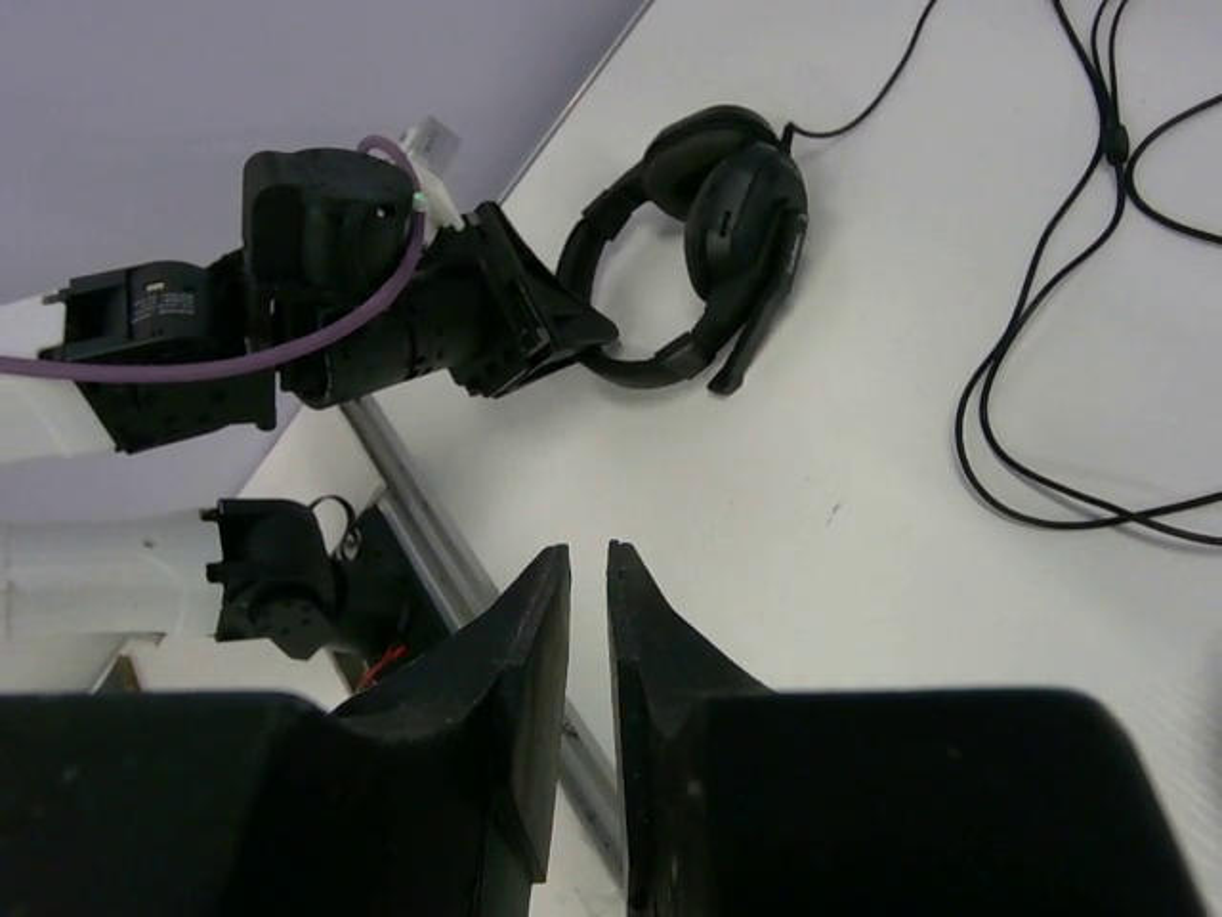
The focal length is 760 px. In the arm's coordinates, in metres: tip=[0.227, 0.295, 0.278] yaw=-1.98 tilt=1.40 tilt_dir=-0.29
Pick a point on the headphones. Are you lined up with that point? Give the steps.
Headphones: pixel (715, 170)
Going straight down, the gripper lands at: (933, 726)
Error right in the picture ≈ -0.039 m
Error up in the picture ≈ 0.297 m
Picture right, in the arm's axes = (cos(yaw), sin(yaw)) = (cos(-1.98), sin(-1.98)) = (-0.398, -0.917)
Picture up, in the arm's axes = (-sin(yaw), cos(yaw)) = (0.917, -0.398)
Move = error right × picture right + error up × picture up = -0.039 × (-0.398, -0.917) + 0.297 × (0.917, -0.398) = (0.288, -0.082) m
Goal = tip + move = (0.227, 0.295) + (0.288, -0.082) = (0.515, 0.213) m
Length of the move = √(0.288² + (-0.082)²) = 0.299 m
Lined up (within 0.02 m)? 0.299 ≥ 0.02, so no
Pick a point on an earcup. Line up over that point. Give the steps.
Earcup: pixel (680, 157)
Going straight down, the gripper lands at: (933, 726)
Error right in the picture ≈ -0.060 m
Error up in the picture ≈ 0.322 m
Picture right, in the arm's axes = (cos(yaw), sin(yaw)) = (cos(-1.98), sin(-1.98)) = (-0.398, -0.917)
Picture up, in the arm's axes = (-sin(yaw), cos(yaw)) = (0.917, -0.398)
Move = error right × picture right + error up × picture up = -0.060 × (-0.398, -0.917) + 0.322 × (0.917, -0.398) = (0.319, -0.073) m
Goal = tip + move = (0.227, 0.295) + (0.319, -0.073) = (0.546, 0.222) m
Length of the move = √(0.319² + (-0.073)²) = 0.327 m
Lined up already (within 0.02 m)? 0.327 ≥ 0.02, so no
